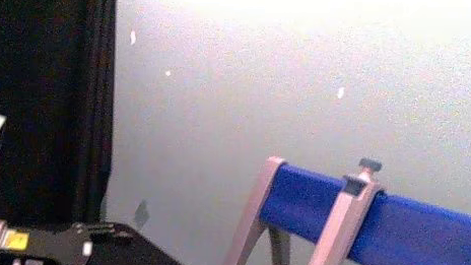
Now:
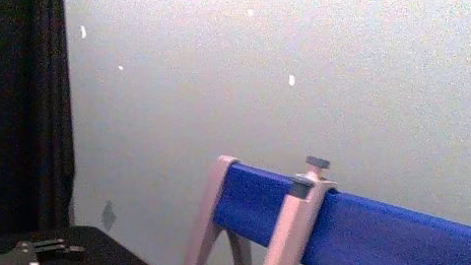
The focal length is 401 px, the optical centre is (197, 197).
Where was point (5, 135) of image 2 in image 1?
[49, 130]
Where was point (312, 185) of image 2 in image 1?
[365, 185]
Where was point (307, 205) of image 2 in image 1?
[358, 203]
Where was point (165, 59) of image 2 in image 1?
[214, 67]
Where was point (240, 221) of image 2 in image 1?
[286, 218]
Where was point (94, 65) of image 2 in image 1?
[140, 69]
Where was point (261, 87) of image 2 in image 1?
[308, 97]
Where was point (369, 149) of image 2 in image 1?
[413, 160]
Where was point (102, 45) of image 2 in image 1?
[149, 50]
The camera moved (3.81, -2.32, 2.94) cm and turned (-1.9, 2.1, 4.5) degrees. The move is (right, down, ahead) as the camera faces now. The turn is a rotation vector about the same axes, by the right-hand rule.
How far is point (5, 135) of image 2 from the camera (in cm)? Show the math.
In image 1: (49, 130)
Lens distortion: small
Corrected for the turn = (49, 130) rotated by (1.9, -2.1, -4.5) degrees = (26, 128)
Disparity in x = 26 - 5 = 21 px
Pixels from centre = 26 - 197 = -171 px
Depth = (focal length * move right - pixels from centre * move ahead) / disparity = (401 * 3.81 - (-171) * 2.94) / 21 = (1527.81 - (-502.74)) / 21 = 2030.55 / 21 = 96.7 cm
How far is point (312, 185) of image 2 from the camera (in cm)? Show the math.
In image 1: (365, 185)
Lens distortion: small
Corrected for the turn = (365, 185) rotated by (1.9, -2.1, -4.5) degrees = (346, 160)
Disparity in x = 346 - 312 = 34 px
Pixels from centre = 346 - 197 = 149 px
Depth = (focal length * move right - pixels from centre * move ahead) / disparity = (401 * 3.81 - 149 * 2.94) / 34 = (1527.81 - 438.06) / 34 = 1089.75 / 34 = 32.1 cm
